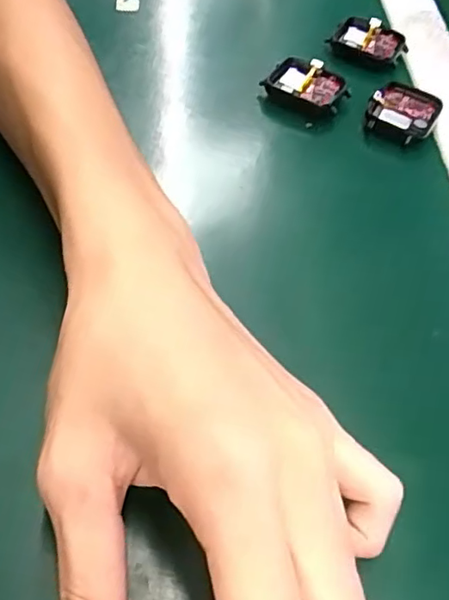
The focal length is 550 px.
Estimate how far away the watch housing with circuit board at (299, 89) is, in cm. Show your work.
Opposite edges: (274, 67), (337, 111)
True size ≈ 4.5 cm
Size in pixels = sqrt((337 - 274)^2 + (111 - 67)^2) = 77 px
Depth = focal length * true size / size in pixels = 550 * 4.5 / 77 = 32.1 cm
